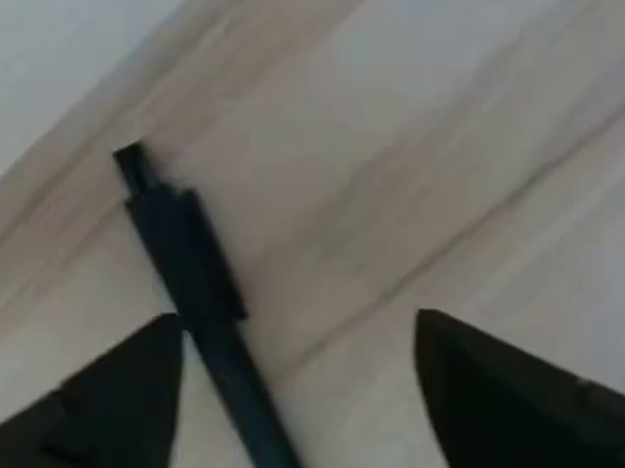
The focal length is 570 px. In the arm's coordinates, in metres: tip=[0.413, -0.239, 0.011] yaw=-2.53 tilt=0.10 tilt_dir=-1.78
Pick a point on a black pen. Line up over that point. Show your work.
Black pen: at (203, 285)
Where the gripper would land: (285, 303)
Error right in the picture ≈ -0.017 m
Error up in the picture ≈ 0.006 m
Picture right, in the arm's axes = (cos(yaw), sin(yaw)) = (cos(-2.53), sin(-2.53)) = (-0.819, -0.574)
Picture up, in the arm's axes = (-sin(yaw), cos(yaw)) = (0.574, -0.819)
Move = error right * picture right + error up * picture up = -0.017 * (-0.819, -0.574) + 0.006 * (0.574, -0.819) = (0.017, 0.005) m
New position = tip + move = (0.413, -0.239) + (0.017, 0.005) = (0.430, -0.234) m
Distance to move = sqrt(0.017^2 + 0.005^2) = 0.018 m
Lined up before the move (within 0.02 m)? 0.018 < 0.02, so yes
